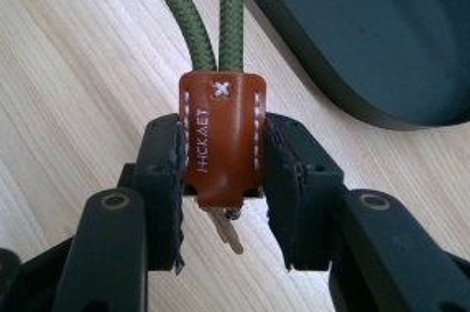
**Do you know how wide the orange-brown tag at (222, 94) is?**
2.1 centimetres

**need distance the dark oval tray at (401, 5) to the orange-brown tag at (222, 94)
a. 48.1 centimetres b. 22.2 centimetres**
b.

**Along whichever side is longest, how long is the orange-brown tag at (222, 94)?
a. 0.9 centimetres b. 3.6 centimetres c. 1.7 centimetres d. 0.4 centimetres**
b.

